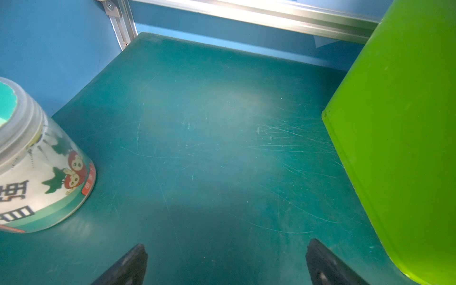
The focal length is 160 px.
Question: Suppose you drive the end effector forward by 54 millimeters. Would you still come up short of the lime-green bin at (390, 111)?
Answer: Yes.

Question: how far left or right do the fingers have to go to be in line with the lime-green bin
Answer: Right: 157 millimeters.

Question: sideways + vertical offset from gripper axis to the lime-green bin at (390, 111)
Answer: Right: 157 millimeters and up: 56 millimeters.

